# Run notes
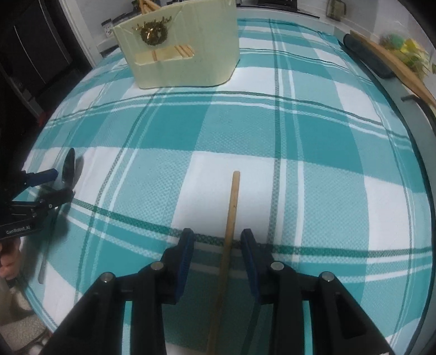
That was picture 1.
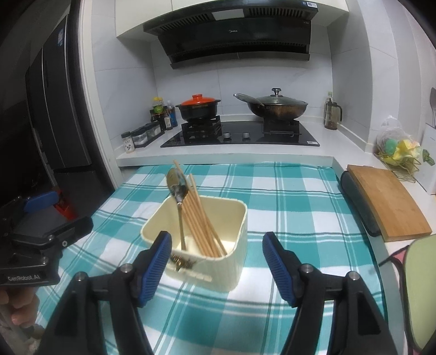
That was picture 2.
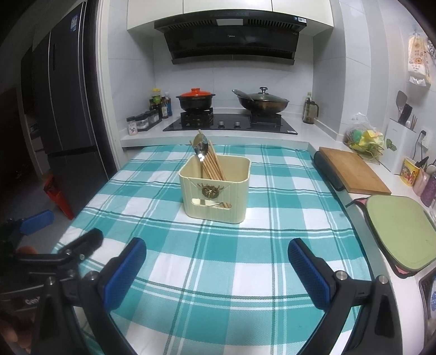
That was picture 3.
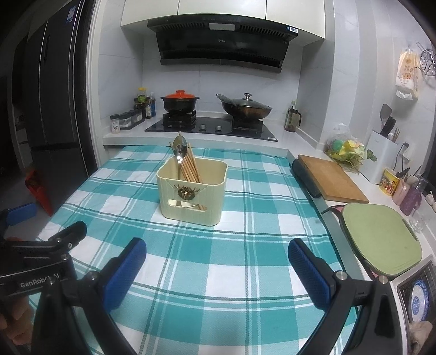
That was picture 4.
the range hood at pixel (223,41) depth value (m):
0.86
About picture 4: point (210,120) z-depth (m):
1.15
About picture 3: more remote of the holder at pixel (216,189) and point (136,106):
point (136,106)
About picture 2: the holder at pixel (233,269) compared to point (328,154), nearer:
holder at pixel (233,269)
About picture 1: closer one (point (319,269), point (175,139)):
point (319,269)
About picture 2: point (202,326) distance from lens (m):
0.21
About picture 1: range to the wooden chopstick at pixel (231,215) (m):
0.13
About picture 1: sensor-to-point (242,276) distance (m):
0.11
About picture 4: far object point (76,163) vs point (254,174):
point (76,163)
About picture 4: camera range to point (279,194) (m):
0.56
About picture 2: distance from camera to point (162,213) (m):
0.31
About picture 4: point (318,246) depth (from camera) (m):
0.37
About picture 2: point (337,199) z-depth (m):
0.43
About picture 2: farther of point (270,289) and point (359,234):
point (359,234)
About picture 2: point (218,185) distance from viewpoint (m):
0.56
